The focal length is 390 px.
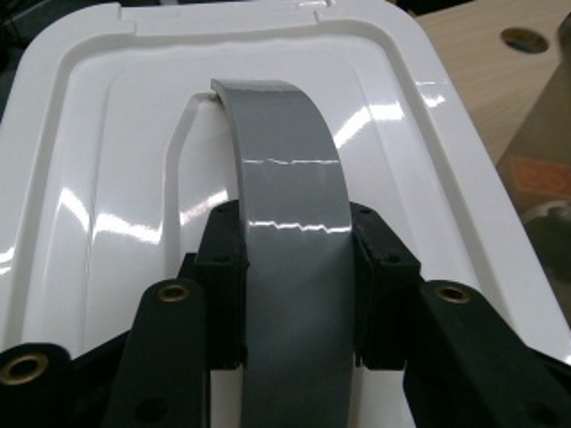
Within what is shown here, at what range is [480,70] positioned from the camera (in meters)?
0.407

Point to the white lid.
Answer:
(102, 222)

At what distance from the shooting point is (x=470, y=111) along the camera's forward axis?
0.374 m

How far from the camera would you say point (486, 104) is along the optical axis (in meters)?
0.379

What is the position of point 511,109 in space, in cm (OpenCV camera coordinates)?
(21.1, -9.8, 37.7)

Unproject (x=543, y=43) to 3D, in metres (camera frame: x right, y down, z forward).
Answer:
(0.282, -0.188, 0.444)

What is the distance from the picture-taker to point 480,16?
463 mm

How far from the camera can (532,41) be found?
446 millimetres

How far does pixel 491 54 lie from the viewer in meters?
0.423

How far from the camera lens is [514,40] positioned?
1.466 feet

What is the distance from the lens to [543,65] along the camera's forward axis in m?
0.418
